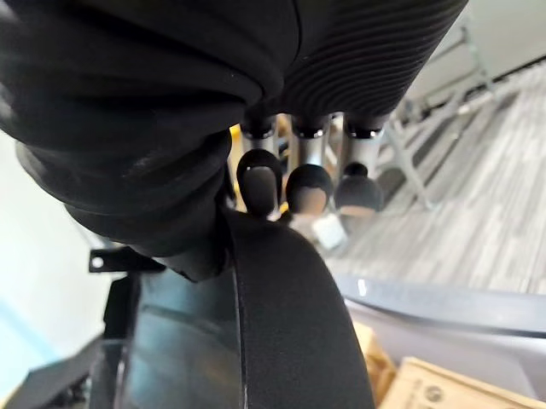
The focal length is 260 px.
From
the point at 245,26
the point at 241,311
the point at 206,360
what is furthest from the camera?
the point at 206,360

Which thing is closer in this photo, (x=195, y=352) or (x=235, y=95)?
(x=235, y=95)

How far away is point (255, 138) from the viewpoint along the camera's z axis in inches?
4.52

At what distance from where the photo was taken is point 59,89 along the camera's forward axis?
0.04m

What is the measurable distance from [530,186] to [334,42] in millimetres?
1297

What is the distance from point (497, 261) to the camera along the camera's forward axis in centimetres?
77.7

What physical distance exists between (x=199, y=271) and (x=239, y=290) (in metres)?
0.03

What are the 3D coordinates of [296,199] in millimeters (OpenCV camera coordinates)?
(14, -7, 116)

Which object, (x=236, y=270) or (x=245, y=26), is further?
(x=236, y=270)

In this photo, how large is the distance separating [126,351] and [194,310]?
124 mm

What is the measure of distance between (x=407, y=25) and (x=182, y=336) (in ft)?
0.45

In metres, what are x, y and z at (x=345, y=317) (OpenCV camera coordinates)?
(0.023, 0.030, 0.075)

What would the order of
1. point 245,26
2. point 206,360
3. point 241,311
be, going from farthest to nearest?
1. point 206,360
2. point 241,311
3. point 245,26

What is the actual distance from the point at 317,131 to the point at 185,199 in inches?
2.84

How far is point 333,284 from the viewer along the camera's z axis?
83 millimetres

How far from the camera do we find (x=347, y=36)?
0.06m

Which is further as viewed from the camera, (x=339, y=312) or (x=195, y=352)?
(x=195, y=352)

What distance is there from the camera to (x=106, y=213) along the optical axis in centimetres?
6.3

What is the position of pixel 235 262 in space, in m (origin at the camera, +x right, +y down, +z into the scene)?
(-0.010, 0.015, 0.083)

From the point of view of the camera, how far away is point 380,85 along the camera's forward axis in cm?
8.1

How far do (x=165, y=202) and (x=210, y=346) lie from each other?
6.9 centimetres

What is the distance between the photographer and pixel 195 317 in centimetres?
11.1

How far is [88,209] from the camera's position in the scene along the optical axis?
62mm
